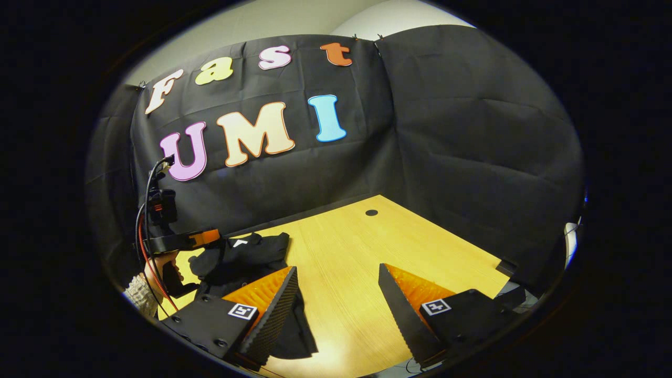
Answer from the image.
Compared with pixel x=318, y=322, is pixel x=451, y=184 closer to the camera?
No
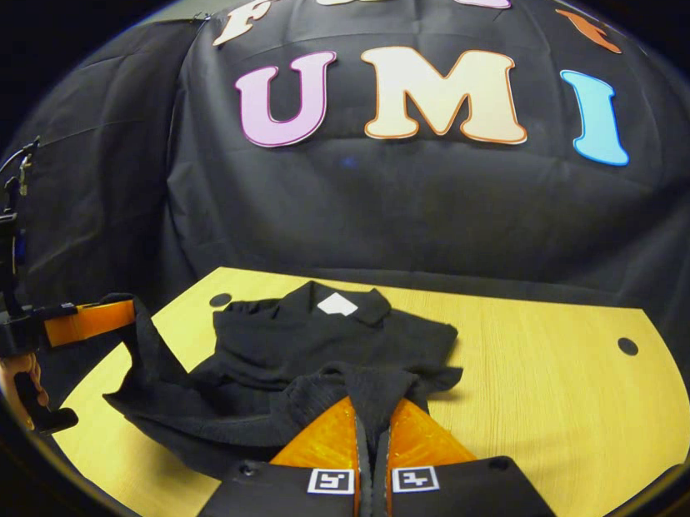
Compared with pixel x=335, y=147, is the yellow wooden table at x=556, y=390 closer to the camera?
Yes
